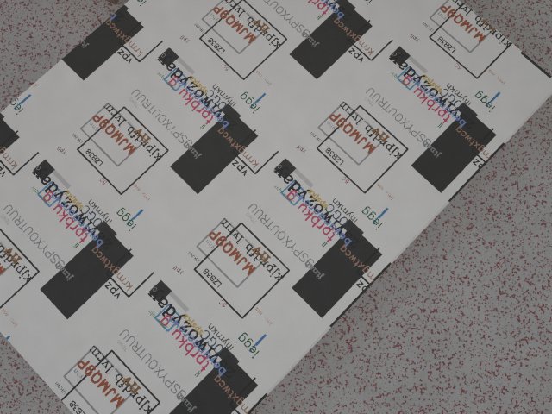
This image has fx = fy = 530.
The z-distance from the camera to the spot at pixel (x=230, y=139) is 0.213 metres.
The camera sees the spot at pixel (x=344, y=256) at a depth of 0.204 metres.
The depth of the spot at pixel (x=272, y=153) is 0.212 metres.
The depth of the spot at pixel (x=295, y=166) is 0.211 metres.
